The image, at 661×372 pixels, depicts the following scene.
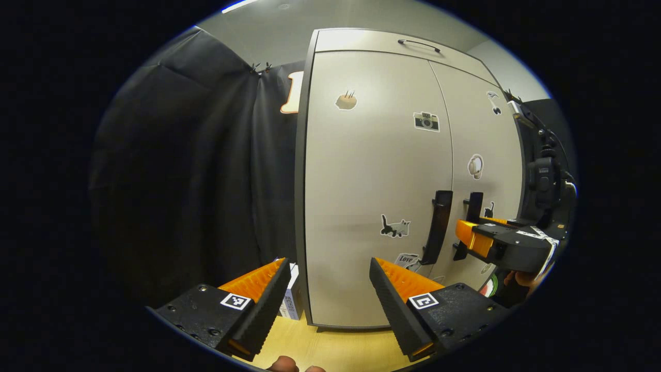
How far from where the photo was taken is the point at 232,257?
55.7cm

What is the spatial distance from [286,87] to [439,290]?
880 millimetres

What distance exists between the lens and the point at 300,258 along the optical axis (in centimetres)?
25.9

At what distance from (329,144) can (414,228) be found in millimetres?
200

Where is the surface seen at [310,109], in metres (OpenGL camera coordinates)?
(-0.031, 0.141, -0.231)

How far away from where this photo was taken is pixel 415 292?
0.241ft

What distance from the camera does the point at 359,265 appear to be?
25.4cm

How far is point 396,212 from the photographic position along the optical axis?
0.772 ft

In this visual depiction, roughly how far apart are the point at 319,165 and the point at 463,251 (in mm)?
286

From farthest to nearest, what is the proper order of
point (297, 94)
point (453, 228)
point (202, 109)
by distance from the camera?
point (297, 94), point (202, 109), point (453, 228)

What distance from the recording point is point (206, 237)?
1.462 feet

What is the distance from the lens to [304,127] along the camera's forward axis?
9.19 inches

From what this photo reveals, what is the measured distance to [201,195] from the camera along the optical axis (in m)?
0.42

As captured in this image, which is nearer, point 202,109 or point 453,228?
point 453,228

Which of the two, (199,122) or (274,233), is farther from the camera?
(274,233)

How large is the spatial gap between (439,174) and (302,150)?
0.22 m

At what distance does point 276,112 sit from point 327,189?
2.035ft

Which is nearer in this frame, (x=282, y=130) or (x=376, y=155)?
(x=376, y=155)

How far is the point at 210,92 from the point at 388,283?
722 millimetres

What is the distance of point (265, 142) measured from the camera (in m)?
0.67

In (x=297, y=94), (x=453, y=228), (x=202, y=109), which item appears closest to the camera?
(x=453, y=228)

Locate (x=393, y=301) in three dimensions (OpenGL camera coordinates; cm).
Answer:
(3.8, -7.7, -7.1)

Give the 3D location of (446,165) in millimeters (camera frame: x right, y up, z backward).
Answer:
(187, 43, -215)
